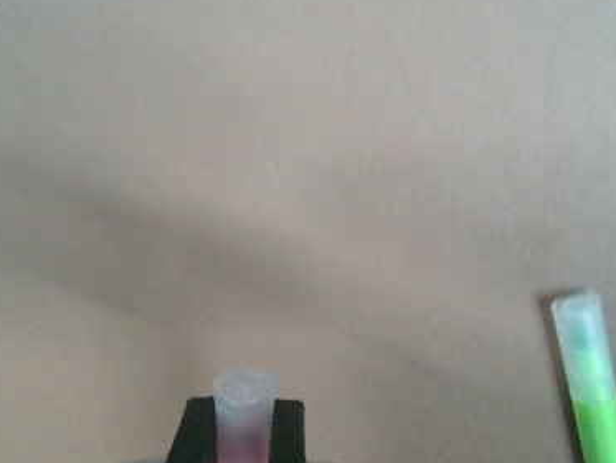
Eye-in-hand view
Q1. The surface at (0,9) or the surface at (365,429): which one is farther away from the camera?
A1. the surface at (365,429)

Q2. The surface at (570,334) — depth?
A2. roughly 0.214 m

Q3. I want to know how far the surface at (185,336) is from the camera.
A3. roughly 0.235 m

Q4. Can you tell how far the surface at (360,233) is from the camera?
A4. roughly 0.217 m

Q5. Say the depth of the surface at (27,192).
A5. roughly 0.225 m

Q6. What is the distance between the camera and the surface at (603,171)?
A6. roughly 0.203 m

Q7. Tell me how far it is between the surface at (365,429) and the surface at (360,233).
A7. roughly 0.076 m

